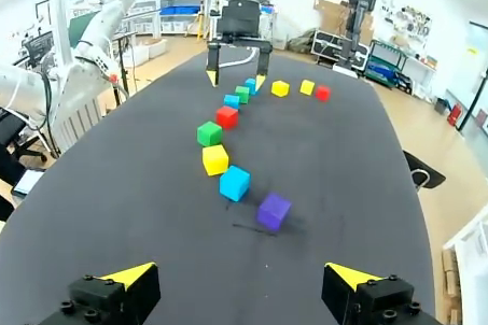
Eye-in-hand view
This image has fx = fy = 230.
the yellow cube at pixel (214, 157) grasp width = 0.037 metres.
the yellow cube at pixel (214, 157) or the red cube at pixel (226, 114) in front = The yellow cube.
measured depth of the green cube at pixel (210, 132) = 0.360 metres.
